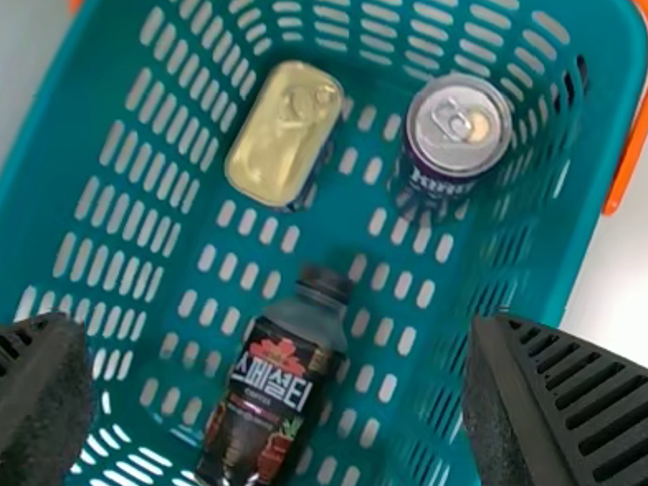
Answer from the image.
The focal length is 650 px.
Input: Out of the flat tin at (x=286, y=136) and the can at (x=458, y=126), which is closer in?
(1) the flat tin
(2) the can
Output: (2)
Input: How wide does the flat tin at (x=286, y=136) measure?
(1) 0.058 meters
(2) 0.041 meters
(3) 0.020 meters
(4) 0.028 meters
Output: (1)
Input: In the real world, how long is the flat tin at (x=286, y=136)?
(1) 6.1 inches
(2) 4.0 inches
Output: (2)
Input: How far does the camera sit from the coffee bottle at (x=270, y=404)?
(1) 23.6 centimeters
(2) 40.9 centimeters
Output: (2)
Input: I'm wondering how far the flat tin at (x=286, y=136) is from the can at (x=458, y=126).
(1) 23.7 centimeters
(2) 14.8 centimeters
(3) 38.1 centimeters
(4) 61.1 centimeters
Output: (2)
